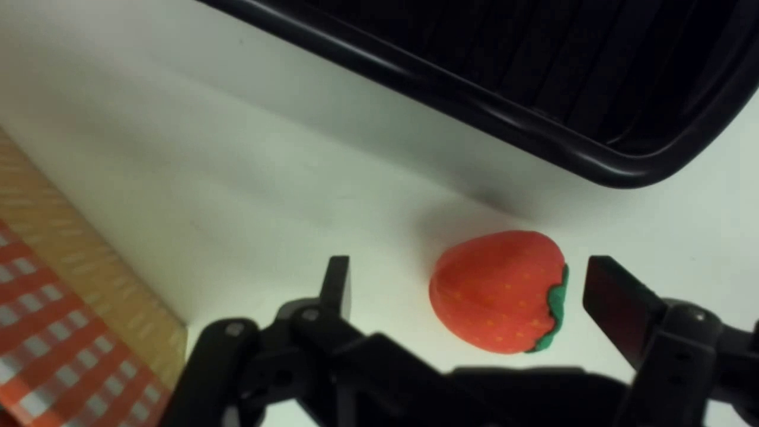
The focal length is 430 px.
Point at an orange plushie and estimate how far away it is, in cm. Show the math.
Position in the image: (494, 293)
Endpoints: (429, 282), (564, 298)
Size in pixels = √((564 − 429)² + (298 − 282)²) = 136 px
Real size ≈ 5.1 cm
Depth = focal length × real size ÷ size in pixels = 430 × 5.1 ÷ 136 = 16.1 cm
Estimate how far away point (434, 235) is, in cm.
20.0
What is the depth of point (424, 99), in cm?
15.8
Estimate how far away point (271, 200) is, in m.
0.194
